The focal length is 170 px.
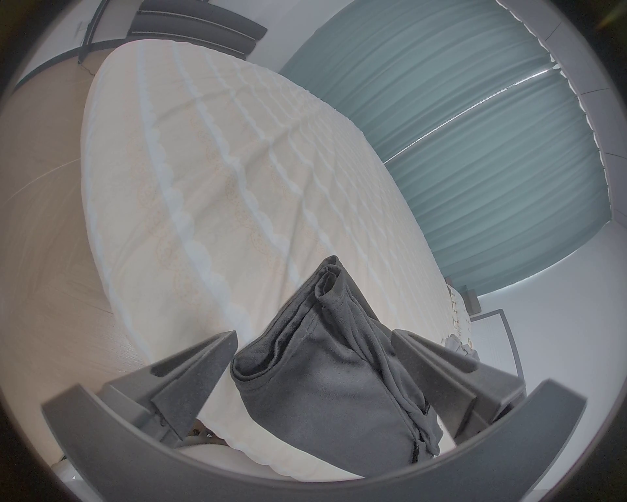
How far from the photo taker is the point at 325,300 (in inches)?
5.61

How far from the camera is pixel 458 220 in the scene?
1238 millimetres

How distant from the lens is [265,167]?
0.206 meters

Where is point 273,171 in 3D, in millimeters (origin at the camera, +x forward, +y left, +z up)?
(214, 52, 107)

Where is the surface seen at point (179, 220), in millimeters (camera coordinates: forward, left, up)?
(112, 105, 24)

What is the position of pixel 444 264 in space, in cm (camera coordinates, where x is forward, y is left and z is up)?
(147.7, -136.2, -13.8)

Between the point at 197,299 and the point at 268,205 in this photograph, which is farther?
the point at 268,205

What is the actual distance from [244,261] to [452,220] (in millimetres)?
1782

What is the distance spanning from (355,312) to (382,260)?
0.661 ft

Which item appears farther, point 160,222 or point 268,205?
point 268,205

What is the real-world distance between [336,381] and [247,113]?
38.7 centimetres

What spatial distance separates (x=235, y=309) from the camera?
0.121 metres

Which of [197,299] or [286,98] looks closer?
[197,299]

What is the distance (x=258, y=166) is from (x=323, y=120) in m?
0.469

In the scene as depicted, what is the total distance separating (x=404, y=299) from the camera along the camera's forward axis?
1.203ft

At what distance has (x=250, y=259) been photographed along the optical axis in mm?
147

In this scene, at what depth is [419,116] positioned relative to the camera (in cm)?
104.9

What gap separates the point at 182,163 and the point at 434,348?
23.0cm

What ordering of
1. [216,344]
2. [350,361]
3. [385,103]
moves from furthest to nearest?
1. [385,103]
2. [350,361]
3. [216,344]

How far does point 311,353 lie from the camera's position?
0.451ft

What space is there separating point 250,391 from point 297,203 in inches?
8.11

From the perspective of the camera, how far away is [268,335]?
12.3 cm

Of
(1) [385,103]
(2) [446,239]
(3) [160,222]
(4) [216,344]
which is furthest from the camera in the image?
(2) [446,239]
